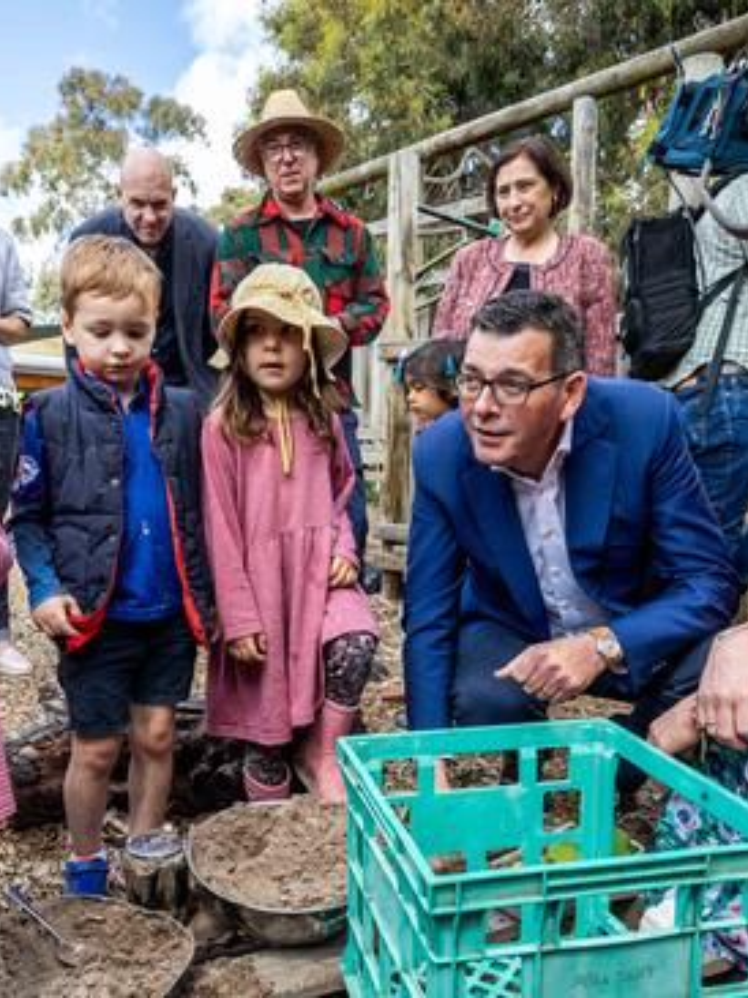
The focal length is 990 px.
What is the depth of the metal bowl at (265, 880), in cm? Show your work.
Edge pixels: (187, 869), (346, 869)
Physical size ≈ 29.2 cm
Apparent size = 346 - 187 = 159 px
Depth = focal length * physical size / apparent size = 990 * 29.2 / 159 = 181.8 cm
